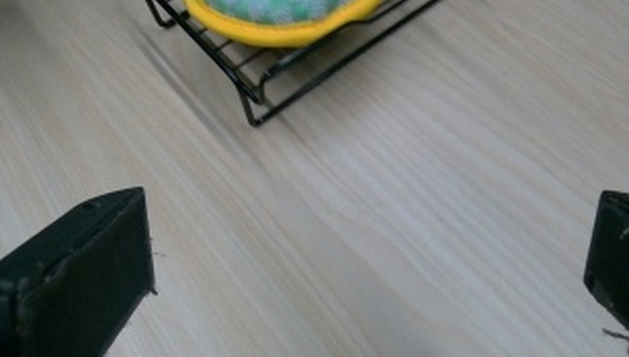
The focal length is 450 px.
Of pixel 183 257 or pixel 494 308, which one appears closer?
pixel 494 308

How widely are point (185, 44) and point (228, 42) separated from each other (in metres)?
0.03

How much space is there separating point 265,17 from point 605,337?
22.4 centimetres

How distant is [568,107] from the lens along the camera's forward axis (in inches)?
10.28

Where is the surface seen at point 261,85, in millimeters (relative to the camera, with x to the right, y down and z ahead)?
(-29, -52, 248)

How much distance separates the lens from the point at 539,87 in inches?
10.58

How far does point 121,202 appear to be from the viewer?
8.1 cm

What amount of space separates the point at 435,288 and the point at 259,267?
3.51 inches

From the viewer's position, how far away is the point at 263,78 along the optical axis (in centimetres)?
24.6

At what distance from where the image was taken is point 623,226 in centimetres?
7.6

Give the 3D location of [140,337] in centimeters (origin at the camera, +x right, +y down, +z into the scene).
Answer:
(-8.4, 7.7, 21.8)

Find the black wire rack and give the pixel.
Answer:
(230,60)

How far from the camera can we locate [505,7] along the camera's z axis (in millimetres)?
300

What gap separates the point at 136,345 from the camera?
0.711ft

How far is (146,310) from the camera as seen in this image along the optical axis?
0.733ft

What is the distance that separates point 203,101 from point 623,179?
0.811ft

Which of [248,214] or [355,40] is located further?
[355,40]

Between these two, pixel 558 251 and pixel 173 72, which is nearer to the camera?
pixel 558 251
